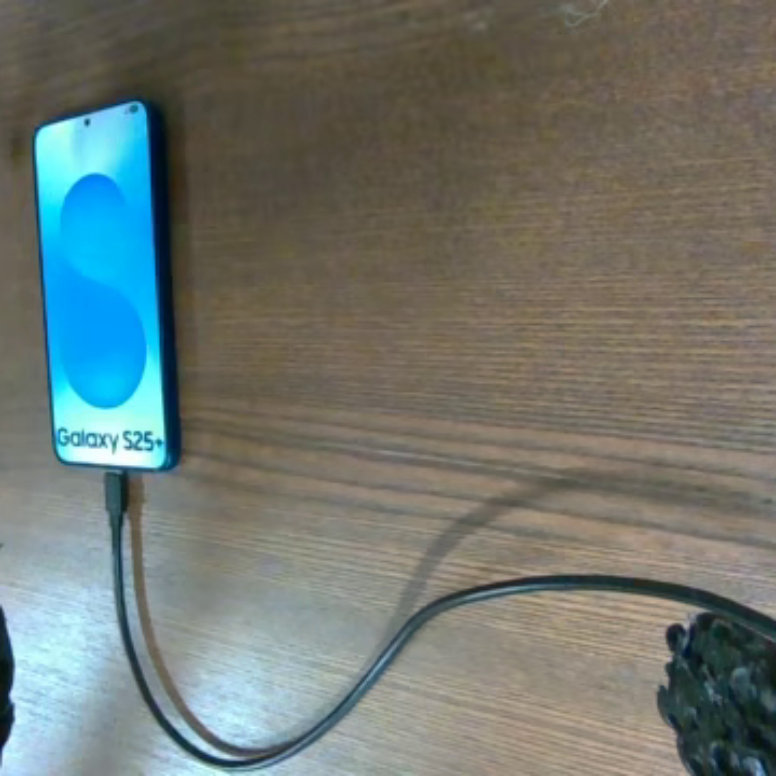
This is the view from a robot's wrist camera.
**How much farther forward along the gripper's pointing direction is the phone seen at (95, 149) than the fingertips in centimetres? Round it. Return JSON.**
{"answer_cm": 25}

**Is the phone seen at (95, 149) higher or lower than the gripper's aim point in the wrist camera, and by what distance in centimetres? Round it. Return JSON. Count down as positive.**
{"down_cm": -4}

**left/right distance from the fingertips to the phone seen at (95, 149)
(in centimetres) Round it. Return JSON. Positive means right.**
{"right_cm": -11}

